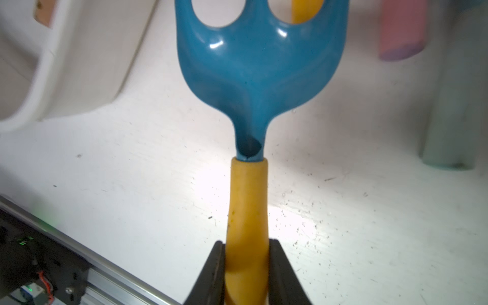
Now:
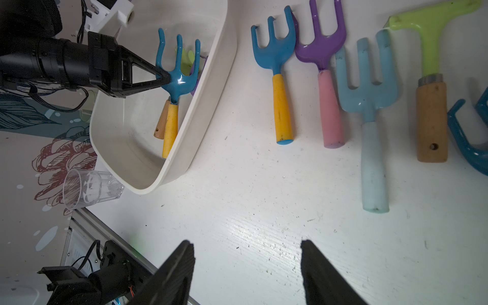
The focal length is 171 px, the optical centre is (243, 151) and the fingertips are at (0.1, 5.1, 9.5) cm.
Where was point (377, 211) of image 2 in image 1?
[456, 169]
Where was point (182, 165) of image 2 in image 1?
[99, 84]
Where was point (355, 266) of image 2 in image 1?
[385, 240]
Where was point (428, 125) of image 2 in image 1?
out of view
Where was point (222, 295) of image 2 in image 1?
[186, 276]
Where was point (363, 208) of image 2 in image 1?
[423, 163]
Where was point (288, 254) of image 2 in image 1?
[289, 225]
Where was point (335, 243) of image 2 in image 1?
[362, 210]
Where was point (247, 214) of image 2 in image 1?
[227, 170]
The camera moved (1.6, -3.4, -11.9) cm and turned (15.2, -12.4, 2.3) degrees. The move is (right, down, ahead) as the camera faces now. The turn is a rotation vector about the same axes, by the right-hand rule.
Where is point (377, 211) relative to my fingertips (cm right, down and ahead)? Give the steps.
In image 1: (456, 169)
Lens distortion: small
Corrected for the turn = (456, 169) rotated by (-15.2, 12.4, -2.3) degrees = (617, 222)
Parallax in x = 617 − 377 = 240 px
Pixels from centre = 617 − 243 = 374 px
Depth = (focal length × move right − pixels from centre × move ahead) / parallax = (171 × 1.6 − 374 × (-11.9)) / 240 = (273.6 − (-4450.6)) / 240 = 4724.2 / 240 = 19.7 cm
Right of the camera ≈ 15.4 cm
Down from the camera ≈ 6.5 cm
From the fingertips = (right, down, depth) − fingertips = (15.4, 6.5, 19.7) − (0.1, 5.1, 9.5) = (15.3, 1.4, 10.2) cm
Is that point where the fingertips would close? no
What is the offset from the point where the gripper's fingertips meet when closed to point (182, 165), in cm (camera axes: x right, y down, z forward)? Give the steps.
In image 1: (99, 84)
Lens distortion: small, but non-square pixels can throw off triangulation
Estimated depth ≈ 31.1 cm
Right of the camera = (x − centre x) × depth / focal length = (182 − 243) × 31.1 / 171 = -11.1 cm
Down from the camera = (y − centre y) × depth / focal length = (165 − 151) × 31.1 / 171 = 2.5 cm
From the fingertips = (right, down, depth) − fingertips = (-11.1, 2.5, 31.1) − (0.1, 5.1, 9.5) = (-11.2, -2.6, 21.6) cm
Is that point where the fingertips would close? no
